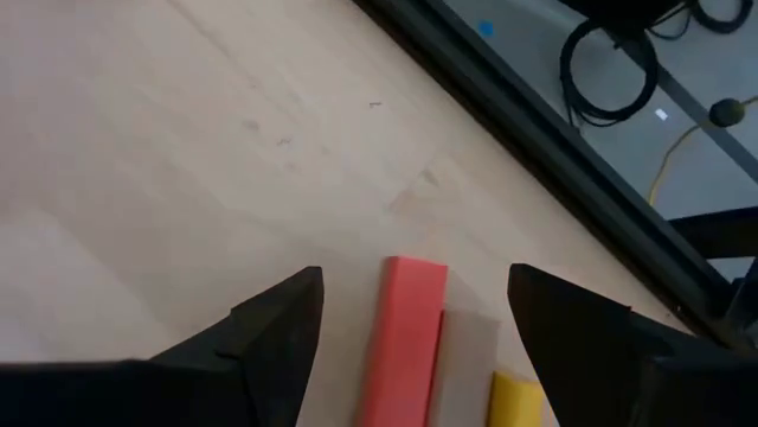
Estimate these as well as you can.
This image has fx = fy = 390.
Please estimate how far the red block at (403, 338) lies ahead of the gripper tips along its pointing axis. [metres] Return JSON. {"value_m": 0.031}
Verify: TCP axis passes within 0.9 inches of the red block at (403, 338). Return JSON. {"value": false}
